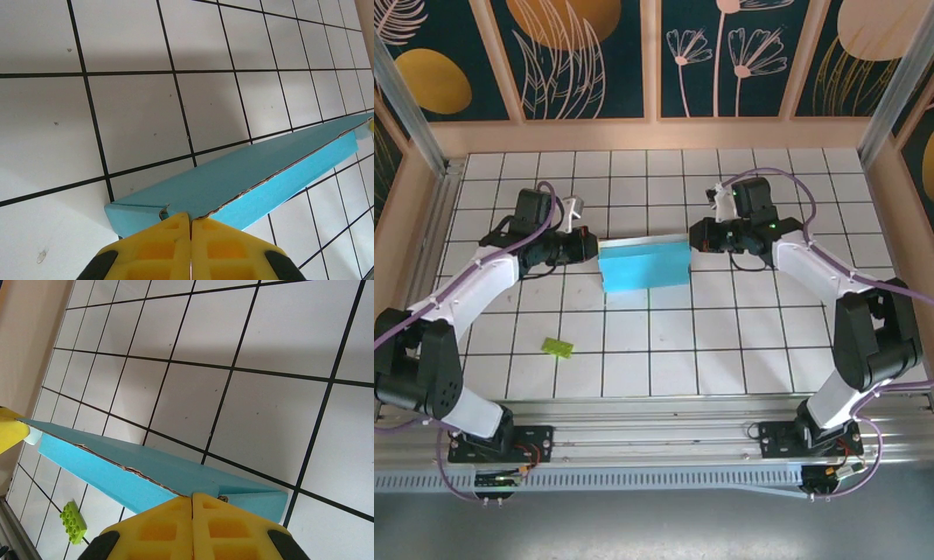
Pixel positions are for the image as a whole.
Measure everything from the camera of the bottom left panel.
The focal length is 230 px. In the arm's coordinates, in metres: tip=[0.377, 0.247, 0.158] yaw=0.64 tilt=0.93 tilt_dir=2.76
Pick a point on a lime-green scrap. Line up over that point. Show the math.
Lime-green scrap: pixel (73, 520)
Going straight down, the gripper lands at: (267, 499)
Error right in the image: about -0.327 m
Error up in the image: about -0.039 m
Image right, in the arm's axes = (cos(yaw), sin(yaw)) = (cos(0.64), sin(0.64)) = (0.802, 0.597)
Image up, in the arm's axes = (-sin(yaw), cos(yaw)) = (-0.597, 0.802)
Move = error right * image right + error up * image up = -0.327 * (0.802, 0.597) + (-0.039) * (-0.597, 0.802) = (-0.239, -0.226) m
Target = tip + move = (0.377, 0.247) + (-0.239, -0.226) = (0.138, 0.021) m
Length of the move = sqrt((-0.239)^2 + (-0.226)^2) = 0.329 m
Lined up before moving (within 0.02 m)? 0.329 >= 0.02, so no
